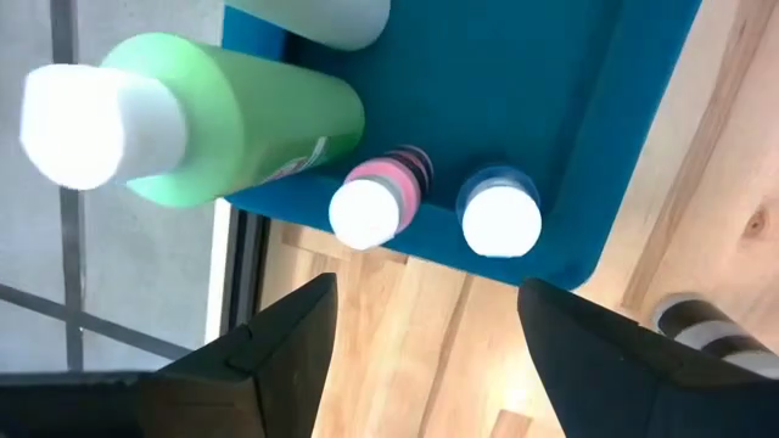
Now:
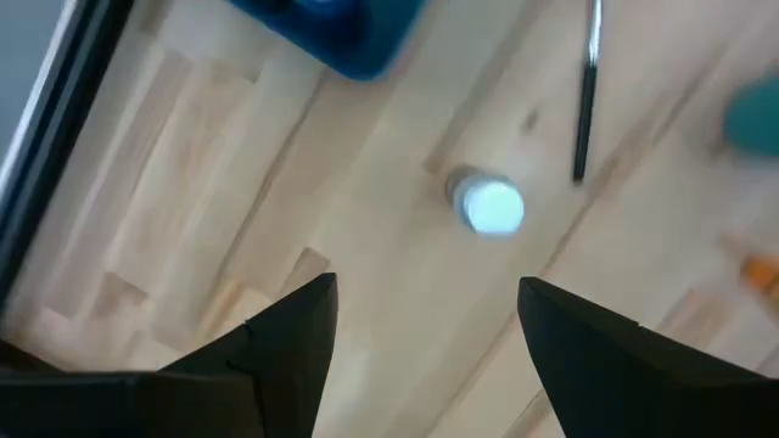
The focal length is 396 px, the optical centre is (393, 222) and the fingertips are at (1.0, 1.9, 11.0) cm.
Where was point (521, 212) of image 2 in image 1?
out of view
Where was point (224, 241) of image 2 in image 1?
[413, 420]
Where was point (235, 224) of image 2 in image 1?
[420, 402]
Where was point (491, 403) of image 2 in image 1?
out of view
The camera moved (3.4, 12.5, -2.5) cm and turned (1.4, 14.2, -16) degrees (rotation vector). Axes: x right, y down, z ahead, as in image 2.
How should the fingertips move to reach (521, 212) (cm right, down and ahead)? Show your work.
Match in image 1: out of view, so can't triangulate
Depth ~ 18.9 cm
Right of the camera = (x - centre x) * depth / focal length = (521 - 393) * 18.9 / 396 = 6.1 cm
Down from the camera = (y - centre y) * depth / focal length = (212 - 222) * 18.9 / 396 = -0.5 cm
From the fingertips = (right, down, depth) - fingertips = (6.1, -0.5, 18.9) - (1.0, 1.9, 11.0) = (5.1, -2.4, 7.9) cm
If I closed now, would that point be between the fingertips? no
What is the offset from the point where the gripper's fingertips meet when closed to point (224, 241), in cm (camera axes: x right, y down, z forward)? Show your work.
Match in image 1: (413, 420)
Lens distortion: small
Corrected for the turn = (413, 420) rotated by (-1.4, -14.2, 16) degrees = (254, 423)
Parallax in y = 423 - 241 = 182 px
Pixels from centre = 423 - 222 = 201 px
Depth = (focal length * move down - pixels from centre * move ahead) / parallax = (396 * 12.5 - 201 * (-2.5)) / 182 = (4950 - (-502.5)) / 182 = 5452.5 / 182 = 30.0 cm
Right of the camera = (x - centre x) * depth / focal length = (224 - 393) * 30.0 / 396 = -12.8 cm
Down from the camera = (y - centre y) * depth / focal length = (241 - 222) * 30.0 / 396 = 1.4 cm
From the fingertips = (right, down, depth) - fingertips = (-12.8, 1.4, 30.0) - (1.0, 1.9, 11.0) = (-13.8, -0.5, 19.0) cm
If I closed now, would that point be between the fingertips? no
